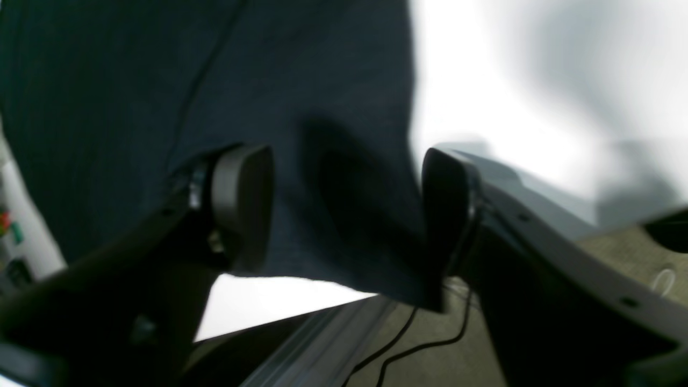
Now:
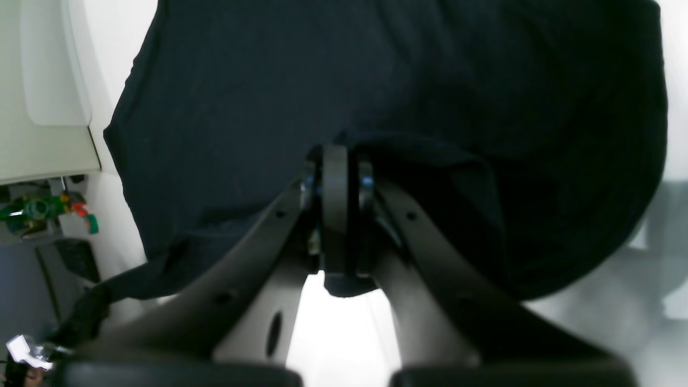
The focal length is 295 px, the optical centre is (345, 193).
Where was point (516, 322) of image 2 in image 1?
on the gripper
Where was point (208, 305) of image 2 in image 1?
on the gripper
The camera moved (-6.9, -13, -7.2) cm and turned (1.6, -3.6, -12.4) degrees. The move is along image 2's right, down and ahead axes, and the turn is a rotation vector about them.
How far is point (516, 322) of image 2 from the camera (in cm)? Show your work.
Match in image 1: it moves with the camera, so can't triangulate
Depth ≈ 5.3 cm
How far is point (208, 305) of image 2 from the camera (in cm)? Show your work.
Match in image 1: it moves with the camera, so can't triangulate
Depth ≈ 5.6 cm
